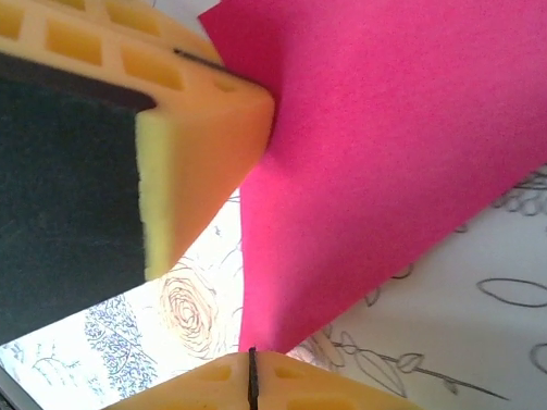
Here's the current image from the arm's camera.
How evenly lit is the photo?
The lighting is uneven, with a very bright area at the lower left and softer shading elsewhere.
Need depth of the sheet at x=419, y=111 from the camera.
6.9 centimeters
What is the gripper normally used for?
Grasping and holding objects
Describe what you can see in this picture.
A bright pink sheet lies on a white surface covered with line drawings of flowers and leaves. A yellow-orange gripper part with a dark pad comes in from the left, and another yellow-orange part shows at the bottom edge.
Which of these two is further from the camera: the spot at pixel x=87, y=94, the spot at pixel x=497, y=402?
the spot at pixel x=497, y=402
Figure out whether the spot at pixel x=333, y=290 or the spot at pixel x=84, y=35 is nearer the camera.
the spot at pixel x=84, y=35
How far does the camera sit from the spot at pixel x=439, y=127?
6.7 centimeters
